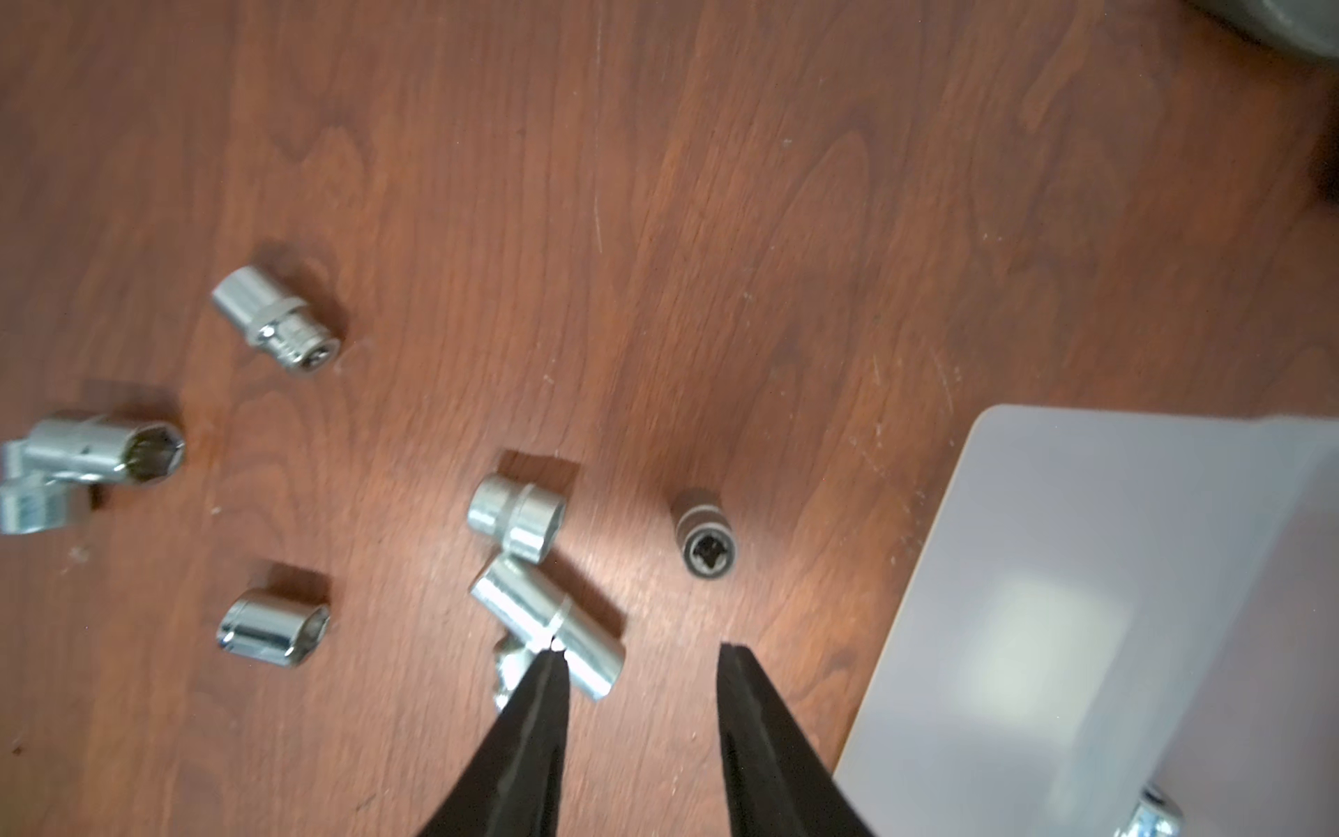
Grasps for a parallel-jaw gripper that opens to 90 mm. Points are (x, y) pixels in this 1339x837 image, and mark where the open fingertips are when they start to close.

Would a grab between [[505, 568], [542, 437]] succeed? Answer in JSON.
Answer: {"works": false, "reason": "blocked"}

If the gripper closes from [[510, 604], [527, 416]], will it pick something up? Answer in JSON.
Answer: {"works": false, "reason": "blocked"}

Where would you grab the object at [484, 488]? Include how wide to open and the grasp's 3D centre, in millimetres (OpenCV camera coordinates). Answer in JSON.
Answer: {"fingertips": [[411, 499], [628, 515]], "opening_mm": 62, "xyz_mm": [-36, 26, 135]}

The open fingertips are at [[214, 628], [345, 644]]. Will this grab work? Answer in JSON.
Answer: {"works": true}

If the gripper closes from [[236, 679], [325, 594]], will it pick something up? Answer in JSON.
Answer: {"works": false, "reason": "slips"}

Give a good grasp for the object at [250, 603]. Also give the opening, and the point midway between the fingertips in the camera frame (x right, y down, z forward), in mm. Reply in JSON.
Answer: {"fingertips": [[187, 580], [366, 667]], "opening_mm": 55, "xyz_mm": [-109, 59, 138]}

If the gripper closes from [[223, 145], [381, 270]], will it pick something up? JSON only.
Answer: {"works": false, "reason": "misses"}

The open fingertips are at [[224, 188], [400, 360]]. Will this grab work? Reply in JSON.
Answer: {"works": false, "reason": "slips"}

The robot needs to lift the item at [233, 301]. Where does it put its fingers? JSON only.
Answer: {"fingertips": [[197, 181], [357, 448]]}

